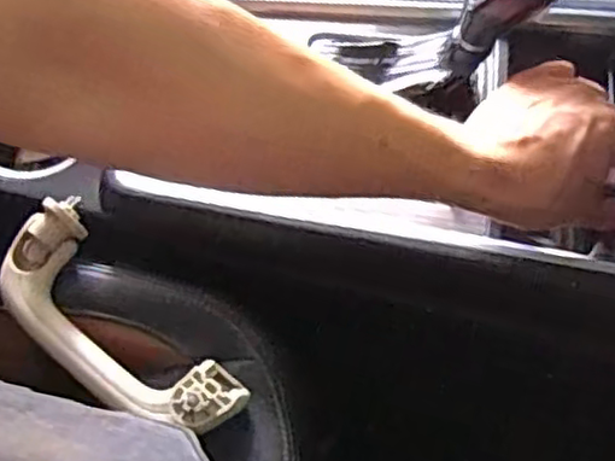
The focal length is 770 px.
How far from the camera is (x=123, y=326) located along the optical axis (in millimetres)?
535

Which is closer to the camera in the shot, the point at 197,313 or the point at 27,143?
the point at 27,143

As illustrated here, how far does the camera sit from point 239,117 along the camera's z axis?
37.5 centimetres

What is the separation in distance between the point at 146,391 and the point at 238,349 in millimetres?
67

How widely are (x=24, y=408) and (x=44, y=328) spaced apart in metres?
0.066

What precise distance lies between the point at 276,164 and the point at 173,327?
0.182 m

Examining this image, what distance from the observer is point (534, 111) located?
18.25 inches

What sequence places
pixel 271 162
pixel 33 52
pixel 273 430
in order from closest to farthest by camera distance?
1. pixel 33 52
2. pixel 271 162
3. pixel 273 430

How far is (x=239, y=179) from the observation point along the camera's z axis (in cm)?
41.3

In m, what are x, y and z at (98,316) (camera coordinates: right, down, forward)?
(-0.141, 0.058, 0.536)

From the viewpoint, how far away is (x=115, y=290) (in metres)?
0.544

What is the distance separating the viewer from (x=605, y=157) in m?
0.456

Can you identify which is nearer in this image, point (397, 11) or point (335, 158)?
point (335, 158)

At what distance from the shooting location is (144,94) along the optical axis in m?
0.345

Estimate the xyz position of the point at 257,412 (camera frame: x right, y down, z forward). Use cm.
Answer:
(-3.2, 11.9, 51.3)

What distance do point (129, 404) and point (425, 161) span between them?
23.8cm

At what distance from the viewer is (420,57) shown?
22.95 inches

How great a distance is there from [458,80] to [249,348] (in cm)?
24.4

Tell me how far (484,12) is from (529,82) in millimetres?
60

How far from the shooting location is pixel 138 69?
335 mm

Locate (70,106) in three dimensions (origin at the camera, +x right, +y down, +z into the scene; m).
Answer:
(-0.100, -0.052, 0.334)

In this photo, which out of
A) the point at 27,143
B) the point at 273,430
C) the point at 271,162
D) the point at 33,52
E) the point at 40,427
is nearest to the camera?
the point at 33,52
